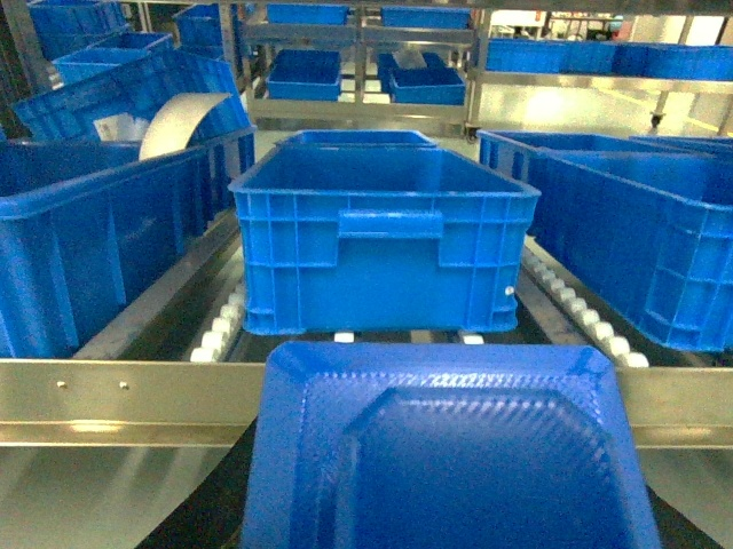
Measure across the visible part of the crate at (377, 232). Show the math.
True size ≈ 29.1 cm
Opposite edges: (242, 234), (526, 230)
Size in the image = sqrt((526 - 242)^2 + (234 - 230)^2) = 284 px
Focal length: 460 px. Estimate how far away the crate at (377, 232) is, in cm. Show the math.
Depth = focal length * true size / size in the image = 460 * 29.1 / 284 = 47.1 cm
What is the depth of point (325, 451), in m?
0.073
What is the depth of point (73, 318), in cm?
44.5
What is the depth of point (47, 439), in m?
0.439
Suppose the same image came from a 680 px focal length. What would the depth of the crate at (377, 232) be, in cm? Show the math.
Depth = focal length * true size / size in the image = 680 * 29.1 / 284 = 69.7 cm
